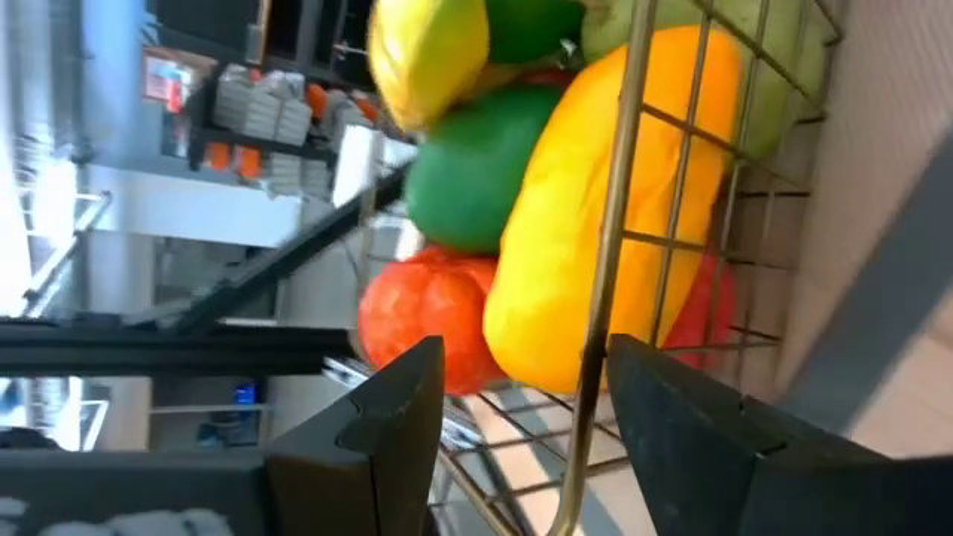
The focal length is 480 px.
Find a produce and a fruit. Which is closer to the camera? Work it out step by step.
Produce: pixel (465, 177), depth ≈ 18.2 cm
Fruit: pixel (425, 297), depth ≈ 20.4 cm
Depths: 18.2 < 20.4
Answer: produce
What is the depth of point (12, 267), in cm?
347.8
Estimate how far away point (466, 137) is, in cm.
18.2
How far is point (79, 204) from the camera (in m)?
4.311
